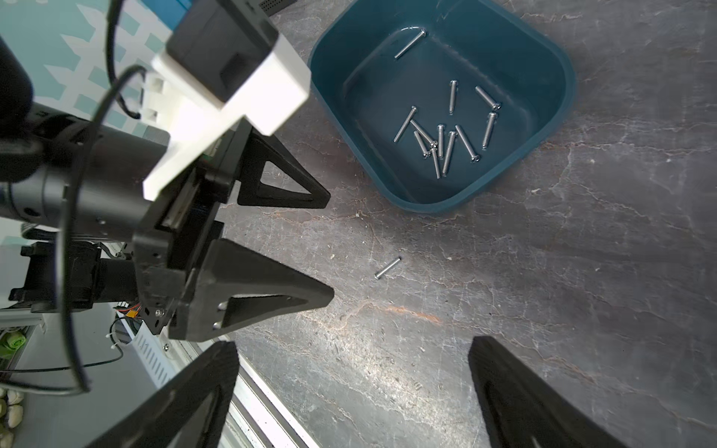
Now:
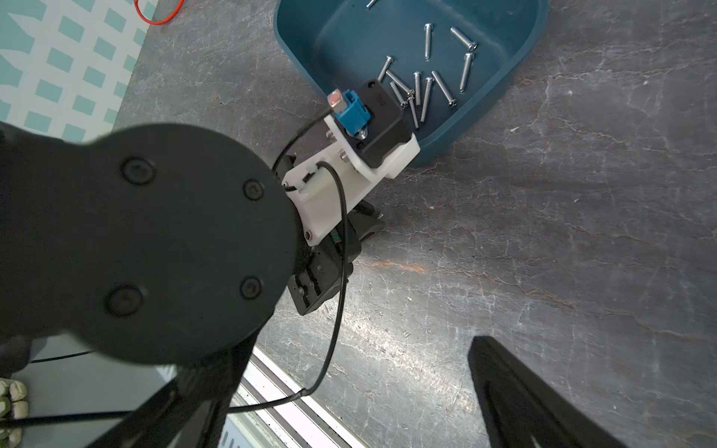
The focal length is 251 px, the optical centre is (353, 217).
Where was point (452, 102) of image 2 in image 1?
[474, 158]
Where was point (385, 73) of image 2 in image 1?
[409, 122]
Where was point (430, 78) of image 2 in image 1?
[454, 132]
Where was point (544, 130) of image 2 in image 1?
[565, 195]
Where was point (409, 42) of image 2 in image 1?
[434, 95]
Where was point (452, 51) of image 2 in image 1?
[476, 108]
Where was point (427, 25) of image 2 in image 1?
[452, 81]
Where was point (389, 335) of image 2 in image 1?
[399, 385]
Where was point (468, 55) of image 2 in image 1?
[492, 114]
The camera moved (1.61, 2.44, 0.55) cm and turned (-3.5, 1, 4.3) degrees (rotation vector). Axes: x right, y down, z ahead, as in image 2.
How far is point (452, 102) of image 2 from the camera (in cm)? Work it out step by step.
Same point in image 1: (474, 158)
Lens distortion: small, but non-square pixels can throw off triangulation
Estimated depth ~ 24.3 cm
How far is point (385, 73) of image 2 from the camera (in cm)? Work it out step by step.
Same point in image 1: (409, 122)
Lens distortion: small, but non-square pixels can throw off triangulation
Estimated depth ~ 28.3 cm
